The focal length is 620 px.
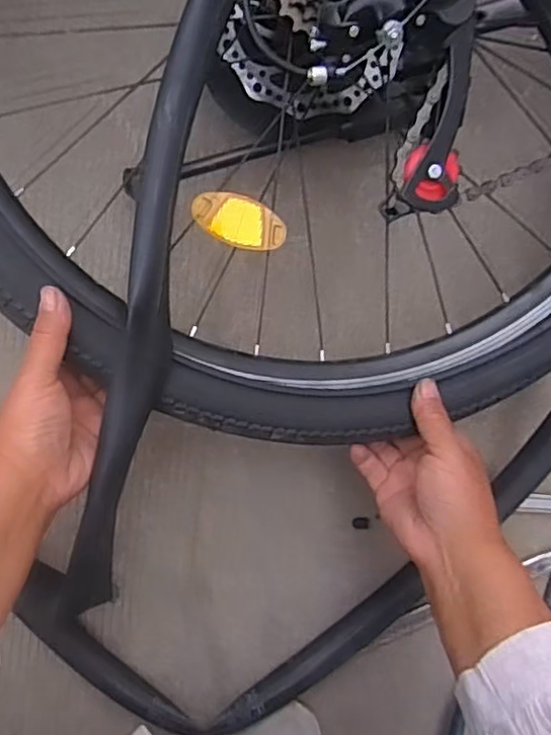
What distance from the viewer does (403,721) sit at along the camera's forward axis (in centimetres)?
57.2

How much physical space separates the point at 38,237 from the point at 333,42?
0.733 ft

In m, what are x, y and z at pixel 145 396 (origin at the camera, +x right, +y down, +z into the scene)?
(-0.086, 0.020, 0.400)

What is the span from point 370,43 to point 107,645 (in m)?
0.510

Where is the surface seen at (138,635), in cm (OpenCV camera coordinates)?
(-12.6, 24.4, 54.3)

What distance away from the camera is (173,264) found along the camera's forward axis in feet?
1.877

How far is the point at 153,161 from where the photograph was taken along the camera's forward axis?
394mm

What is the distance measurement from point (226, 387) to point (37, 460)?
0.449ft

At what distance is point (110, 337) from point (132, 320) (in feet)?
0.120

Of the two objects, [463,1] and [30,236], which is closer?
[463,1]

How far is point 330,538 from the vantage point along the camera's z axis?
577mm

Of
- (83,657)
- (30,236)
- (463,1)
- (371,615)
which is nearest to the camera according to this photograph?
(463,1)

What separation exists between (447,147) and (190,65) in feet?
0.554

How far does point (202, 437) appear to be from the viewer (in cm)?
56.5

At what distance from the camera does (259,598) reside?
56.5 centimetres

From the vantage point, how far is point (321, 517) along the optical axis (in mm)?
577

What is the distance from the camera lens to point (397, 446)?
1.625 feet

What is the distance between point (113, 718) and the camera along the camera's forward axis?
53.6 centimetres

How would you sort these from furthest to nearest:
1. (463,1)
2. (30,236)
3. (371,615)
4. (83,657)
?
(371,615), (83,657), (30,236), (463,1)

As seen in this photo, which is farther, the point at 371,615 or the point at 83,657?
the point at 371,615

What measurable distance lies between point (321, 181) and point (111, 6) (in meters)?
0.259

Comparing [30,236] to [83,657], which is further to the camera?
[83,657]

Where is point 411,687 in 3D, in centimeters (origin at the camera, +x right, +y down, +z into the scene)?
(12.4, 29.7, 57.3)
